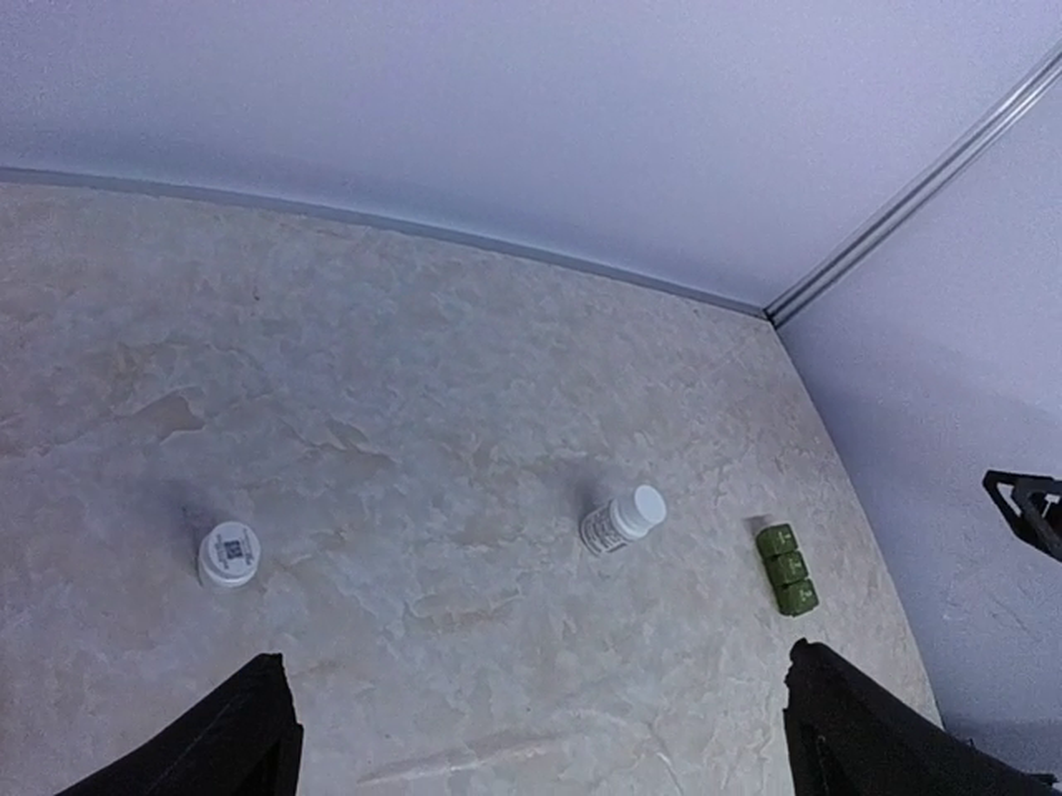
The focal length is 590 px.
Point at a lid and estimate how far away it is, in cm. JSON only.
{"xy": [229, 551], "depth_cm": 23.3}
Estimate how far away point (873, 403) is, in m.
0.762
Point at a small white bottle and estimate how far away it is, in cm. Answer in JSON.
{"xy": [633, 514], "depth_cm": 38.1}
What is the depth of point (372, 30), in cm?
35.1
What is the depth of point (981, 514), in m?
0.616
